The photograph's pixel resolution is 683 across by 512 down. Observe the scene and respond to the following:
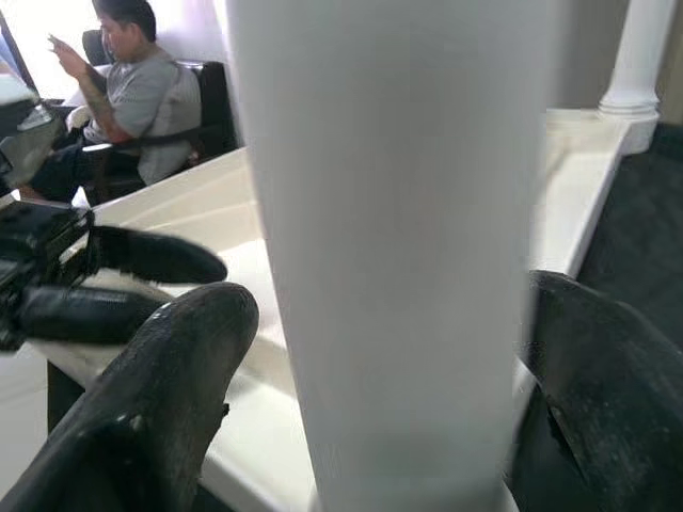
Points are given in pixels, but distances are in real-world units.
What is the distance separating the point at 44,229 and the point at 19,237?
1.1cm

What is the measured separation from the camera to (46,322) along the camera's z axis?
0.163 metres

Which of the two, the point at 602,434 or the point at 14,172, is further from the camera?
the point at 14,172

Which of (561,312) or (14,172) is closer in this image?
(561,312)

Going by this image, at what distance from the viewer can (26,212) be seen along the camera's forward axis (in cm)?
19.6

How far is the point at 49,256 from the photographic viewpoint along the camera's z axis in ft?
0.631

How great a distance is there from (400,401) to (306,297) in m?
0.024

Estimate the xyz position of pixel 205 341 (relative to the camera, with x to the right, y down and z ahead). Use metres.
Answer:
(-0.024, 0.016, 0.075)

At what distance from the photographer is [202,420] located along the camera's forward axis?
7.1 centimetres

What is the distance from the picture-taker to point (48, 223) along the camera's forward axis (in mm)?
197

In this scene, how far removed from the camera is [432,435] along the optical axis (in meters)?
0.075

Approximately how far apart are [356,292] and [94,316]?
0.471 ft

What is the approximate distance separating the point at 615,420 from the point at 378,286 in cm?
4.1

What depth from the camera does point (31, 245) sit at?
0.184 metres

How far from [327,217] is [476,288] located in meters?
0.026

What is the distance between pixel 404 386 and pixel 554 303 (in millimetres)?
33

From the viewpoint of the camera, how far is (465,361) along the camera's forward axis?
0.071 m

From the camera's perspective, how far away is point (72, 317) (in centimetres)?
16.6

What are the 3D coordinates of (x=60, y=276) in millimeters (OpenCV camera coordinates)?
(-134, 12, 202)

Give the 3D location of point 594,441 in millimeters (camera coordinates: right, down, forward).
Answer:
(40, 30, 68)
